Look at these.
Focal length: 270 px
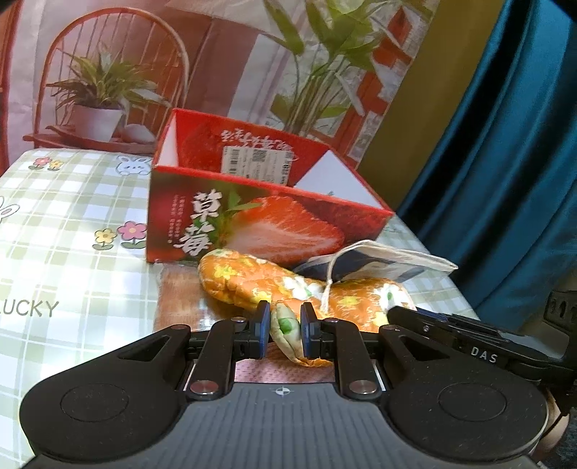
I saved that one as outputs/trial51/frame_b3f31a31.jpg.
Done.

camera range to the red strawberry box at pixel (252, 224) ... 287 millimeters
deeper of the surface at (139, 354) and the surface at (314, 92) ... the surface at (314, 92)
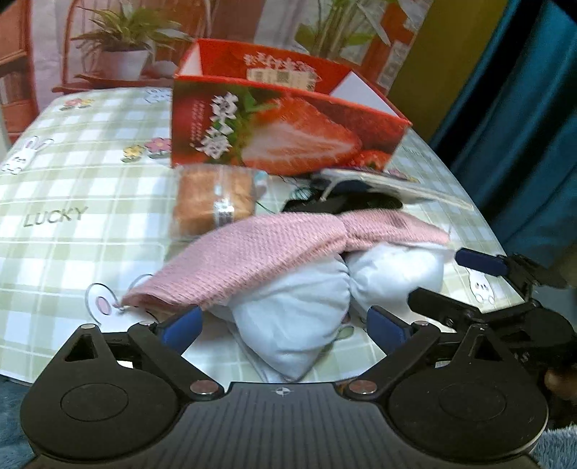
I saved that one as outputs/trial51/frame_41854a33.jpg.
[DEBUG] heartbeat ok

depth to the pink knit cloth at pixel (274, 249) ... 189 millimeters
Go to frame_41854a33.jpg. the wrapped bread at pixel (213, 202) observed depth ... 226 millimeters
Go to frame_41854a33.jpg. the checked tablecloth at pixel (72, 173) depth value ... 248 millimeters
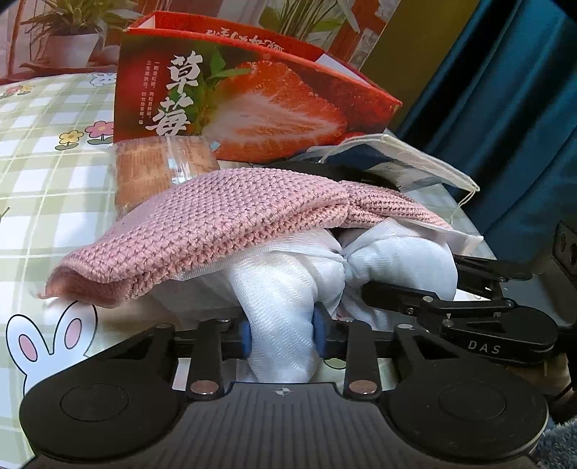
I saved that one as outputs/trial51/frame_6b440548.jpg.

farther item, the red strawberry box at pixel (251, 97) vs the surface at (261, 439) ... the red strawberry box at pixel (251, 97)
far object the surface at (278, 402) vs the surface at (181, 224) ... the surface at (181, 224)
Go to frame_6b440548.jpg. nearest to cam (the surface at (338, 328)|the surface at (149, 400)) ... the surface at (149, 400)
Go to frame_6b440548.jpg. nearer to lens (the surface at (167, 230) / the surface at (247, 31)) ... the surface at (167, 230)
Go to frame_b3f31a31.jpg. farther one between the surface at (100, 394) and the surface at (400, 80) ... the surface at (400, 80)
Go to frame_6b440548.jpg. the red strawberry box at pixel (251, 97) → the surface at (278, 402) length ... 234 millimeters
